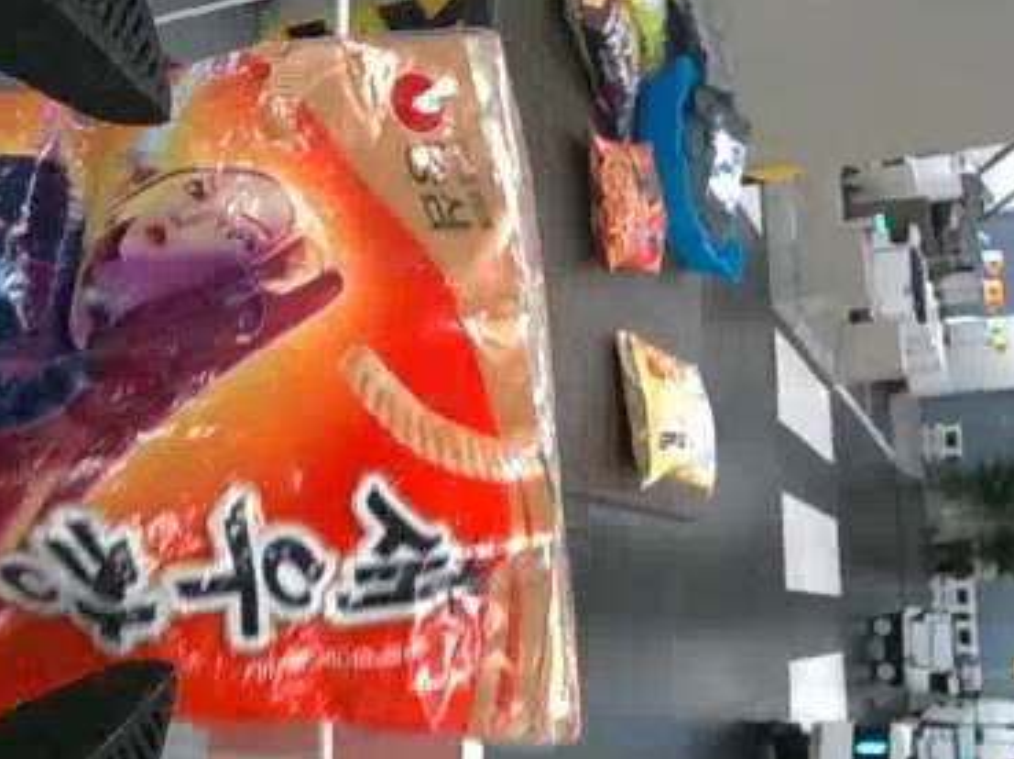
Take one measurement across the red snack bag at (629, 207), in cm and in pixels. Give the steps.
Real size ≈ 15.1 cm
Edge pixels: (626, 145), (633, 269)
Size in the image = √((633 - 626)² + (269 - 145)²) = 124 px
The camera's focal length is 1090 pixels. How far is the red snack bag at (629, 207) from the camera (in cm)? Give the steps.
Depth = focal length · real size / size in the image = 1090 · 15.1 / 124 = 132.7 cm
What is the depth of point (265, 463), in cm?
19.7
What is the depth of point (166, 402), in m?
0.198
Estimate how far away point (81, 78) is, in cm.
15.1
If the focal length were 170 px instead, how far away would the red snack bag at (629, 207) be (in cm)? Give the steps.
Depth = focal length · real size / size in the image = 170 · 15.1 / 124 = 20.7 cm
